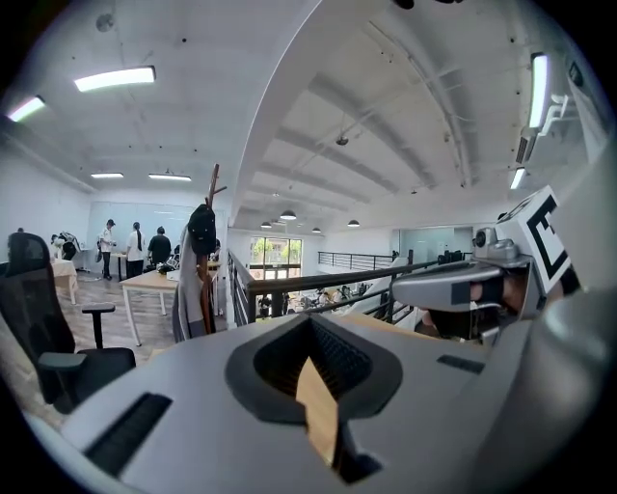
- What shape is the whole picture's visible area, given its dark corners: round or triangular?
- Round
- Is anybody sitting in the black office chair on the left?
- No, it's empty.
- Estimate the distance from the camera to the surface at x=328, y=268. Tell me briefly.
- 20.7 feet from the camera.
- Measure the straight-line distance from the surface at x=335, y=129 to the coat stand at x=202, y=260. Tell me briefly.
- Somewhere around 10.9 feet.
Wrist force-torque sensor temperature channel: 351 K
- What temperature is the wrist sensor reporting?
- 351 K
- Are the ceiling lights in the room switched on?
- Yes, several of the ceiling lights are glowing bright white.
